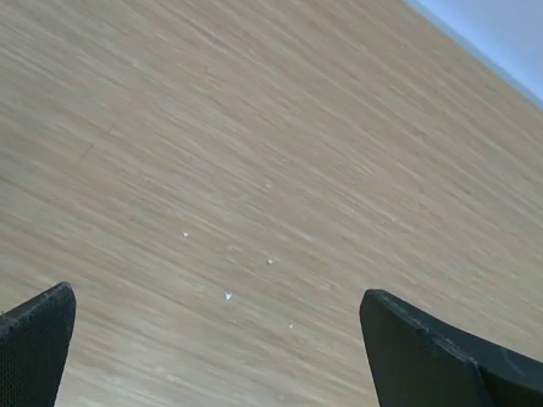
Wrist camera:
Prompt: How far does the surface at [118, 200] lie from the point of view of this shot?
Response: 0.377 metres

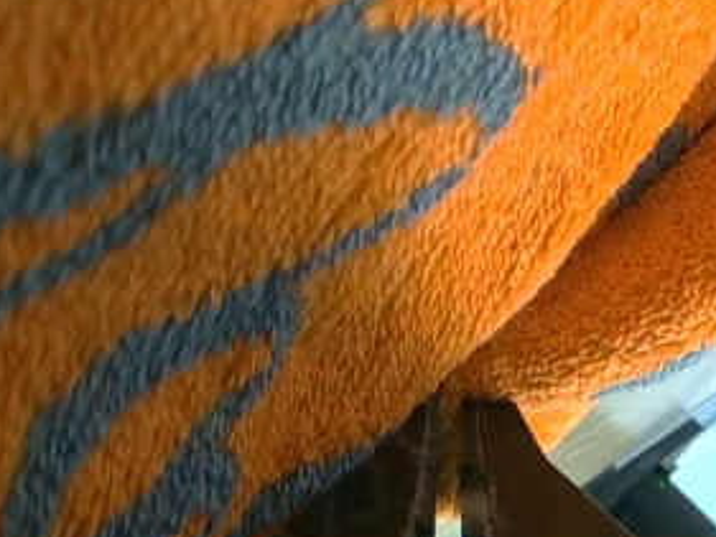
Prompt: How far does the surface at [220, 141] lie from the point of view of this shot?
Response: 0.063 metres

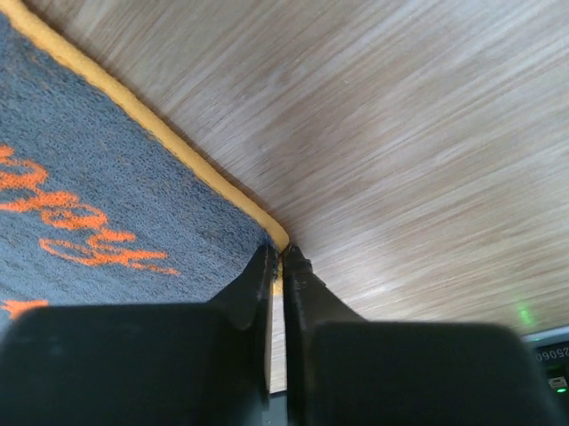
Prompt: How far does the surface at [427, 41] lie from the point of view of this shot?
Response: 0.090 metres

